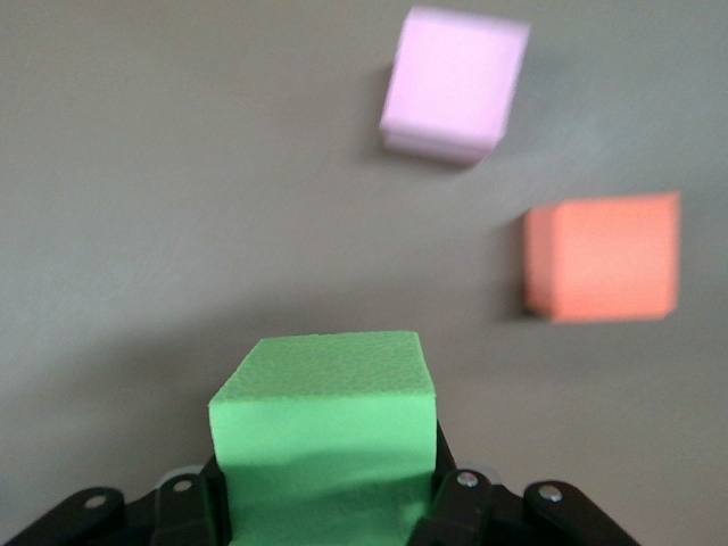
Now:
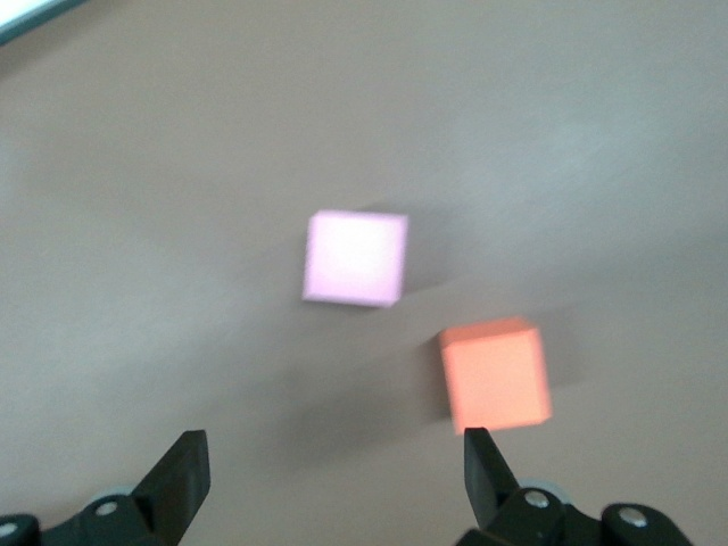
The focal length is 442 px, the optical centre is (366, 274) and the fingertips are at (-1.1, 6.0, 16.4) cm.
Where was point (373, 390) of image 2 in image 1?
[436, 278]
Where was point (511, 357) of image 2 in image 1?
[640, 225]
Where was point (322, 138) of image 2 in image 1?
out of view
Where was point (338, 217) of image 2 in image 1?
[437, 20]
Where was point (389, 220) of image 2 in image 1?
[505, 28]
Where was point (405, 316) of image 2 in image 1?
[489, 189]
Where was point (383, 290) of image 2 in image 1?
[486, 123]
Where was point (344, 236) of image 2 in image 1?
[442, 45]
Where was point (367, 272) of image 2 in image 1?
[468, 97]
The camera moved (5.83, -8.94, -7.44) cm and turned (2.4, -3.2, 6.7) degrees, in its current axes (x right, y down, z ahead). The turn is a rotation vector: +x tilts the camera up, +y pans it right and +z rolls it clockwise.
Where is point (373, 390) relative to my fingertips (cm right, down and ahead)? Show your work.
Same point in image 1: (436, 278)
Lens distortion: small
Without the rotation = (436, 278) rotated by (-2.4, 3.2, -6.7) degrees = (463, 287)
Parallax in y = 287 - 390 = -103 px
Pixels from centre = 287 - 274 = 13 px
Depth = (focal length * move down - pixels from centre * move ahead) / parallax = (442 * (-8.94) - 13 * (-7.44)) / (-103) = (-3951.48 - (-96.72)) / (-103) = -3854.76 / (-103) = 37.4 cm
Right of the camera = (x - centre x) * depth / focal length = (373 - 366) * 37.4 / 442 = 0.6 cm
Down from the camera = (y - centre y) * depth / focal length = (390 - 274) * 37.4 / 442 = 9.8 cm
From the fingertips = (right, down, depth) - fingertips = (0.6, 9.8, 37.4) - (-1.1, 6.0, 16.4) = (1.7, 3.8, 21.0) cm
Between the fingers? no
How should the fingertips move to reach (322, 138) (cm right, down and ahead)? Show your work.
Same point in image 1: out of view, so can't triangulate
Depth: about 36.2 cm
Right of the camera = (x - centre x) * depth / focal length = (322 - 366) * 36.2 / 442 = -3.6 cm
Down from the camera = (y - centre y) * depth / focal length = (138 - 274) * 36.2 / 442 = -11.1 cm
From the fingertips = (right, down, depth) - fingertips = (-3.6, -11.1, 36.2) - (-1.1, 6.0, 16.4) = (-2.5, -17.1, 19.8) cm
Between the fingers? no
